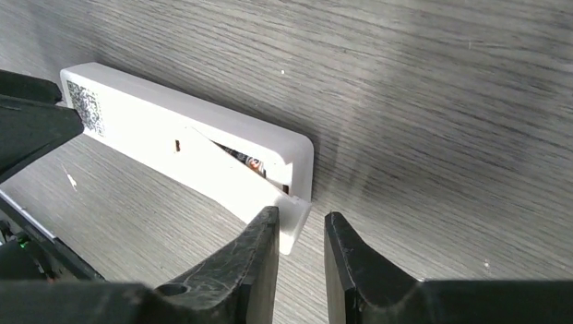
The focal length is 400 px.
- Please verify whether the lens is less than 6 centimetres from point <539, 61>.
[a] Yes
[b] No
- [b] No
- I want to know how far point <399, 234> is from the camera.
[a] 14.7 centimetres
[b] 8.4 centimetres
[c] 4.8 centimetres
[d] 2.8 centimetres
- [a] 14.7 centimetres
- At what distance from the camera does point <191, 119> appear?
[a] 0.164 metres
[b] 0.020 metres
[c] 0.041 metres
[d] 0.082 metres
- [a] 0.164 metres
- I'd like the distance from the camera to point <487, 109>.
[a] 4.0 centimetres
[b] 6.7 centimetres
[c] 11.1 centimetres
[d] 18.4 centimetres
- [c] 11.1 centimetres
